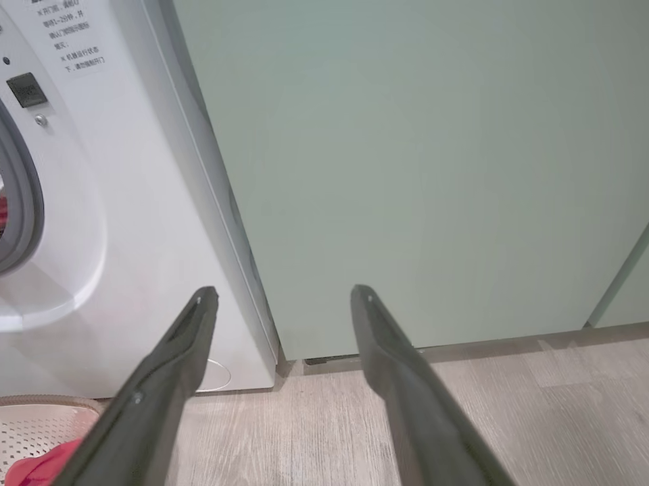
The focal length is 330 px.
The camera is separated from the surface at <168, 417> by 6.3 cm.
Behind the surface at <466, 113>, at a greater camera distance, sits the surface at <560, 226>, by 8.5 cm.
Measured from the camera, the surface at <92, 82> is 22.4 cm away.
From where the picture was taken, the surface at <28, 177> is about 28.4 cm away.
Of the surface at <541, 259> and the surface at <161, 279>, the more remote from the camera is the surface at <541, 259>.
